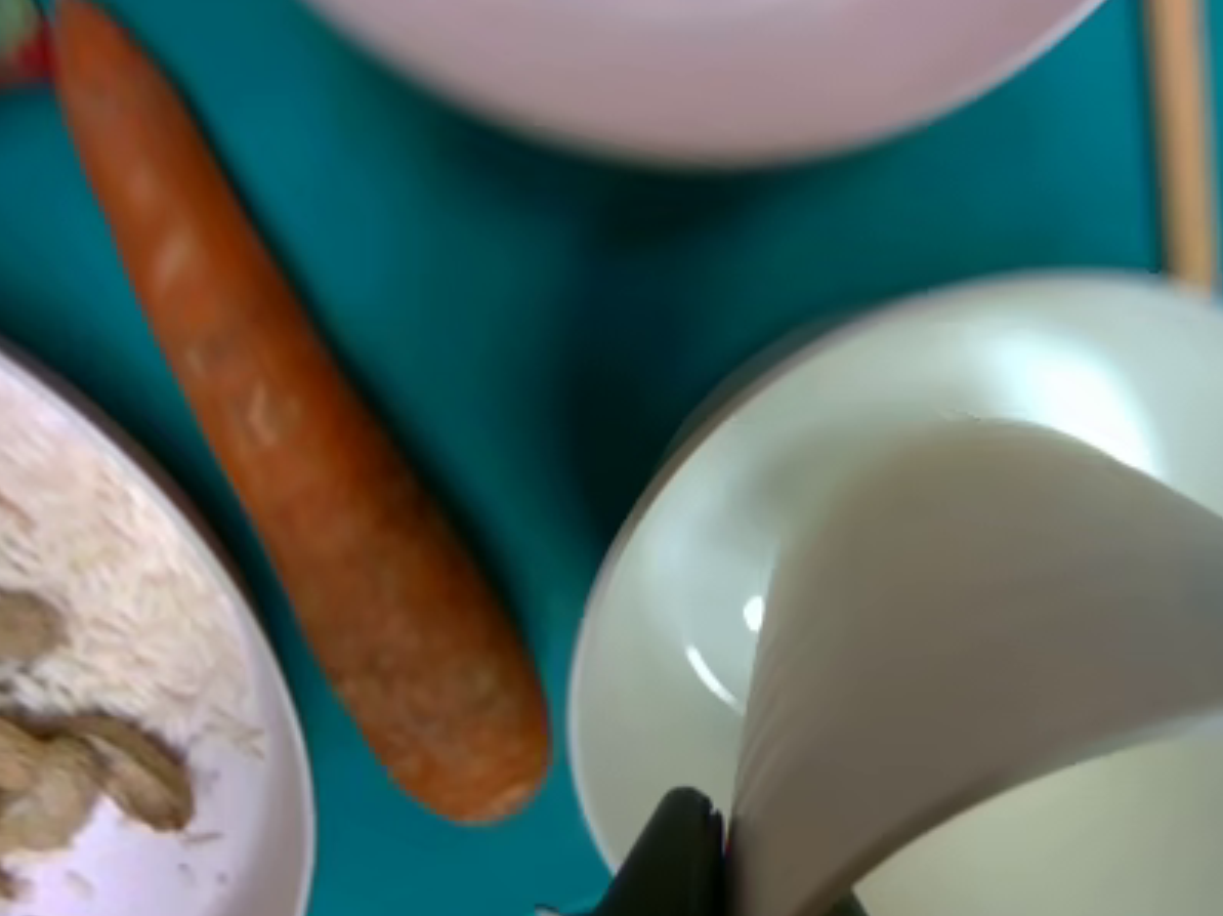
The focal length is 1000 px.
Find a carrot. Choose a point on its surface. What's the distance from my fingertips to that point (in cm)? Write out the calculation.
Where the fingertips would meet: pixel (724, 838), depth ≈ 9.5 cm
Carrot: pixel (419, 653), depth ≈ 14.6 cm
Forward = object depth − fingertip depth = 14.6 − 9.5 = 5.1 cm
Right of the fingertips ≈ -4.5 cm
Down from the fingertips ≈ -0.9 cm
Total distance = √(forward² + right² + down²) = √(5.1² + (-4.5)² + (-0.9)²) = 6.9 cm
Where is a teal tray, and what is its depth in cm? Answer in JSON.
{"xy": [542, 287], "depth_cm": 15.4}
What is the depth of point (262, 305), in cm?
13.5
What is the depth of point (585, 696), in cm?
13.0
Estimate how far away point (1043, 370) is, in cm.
14.3
